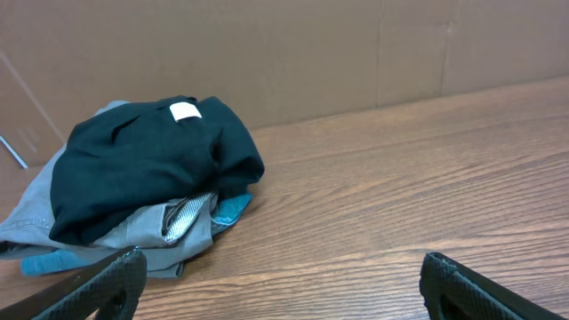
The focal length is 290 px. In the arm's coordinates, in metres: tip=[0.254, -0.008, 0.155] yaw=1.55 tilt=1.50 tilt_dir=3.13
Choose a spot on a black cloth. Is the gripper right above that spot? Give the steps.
Black cloth: pixel (140, 159)
Going straight down, the gripper lands: below the image
Gap right in the image ≈ -0.158 m
Gap up in the image ≈ 0.191 m
Image right, in the arm's axes = (cos(yaw), sin(yaw)) = (cos(1.55), sin(1.55)) = (0.021, 1.000)
Image up, in the arm's axes = (-sin(yaw), cos(yaw)) = (-1.000, 0.021)
Move = gap right * image right + gap up * image up = -0.158 * (0.021, 1.000) + 0.191 * (-1.000, 0.021) = (-0.194, -0.154) m
Goal = tip + move = (0.254, -0.008) + (-0.194, -0.154) = (0.060, -0.162) m
Length of the move = sqrt((-0.194)^2 + (-0.154)^2) = 0.248 m
Lined up (within 0.02 m)? 0.248 >= 0.02, so no
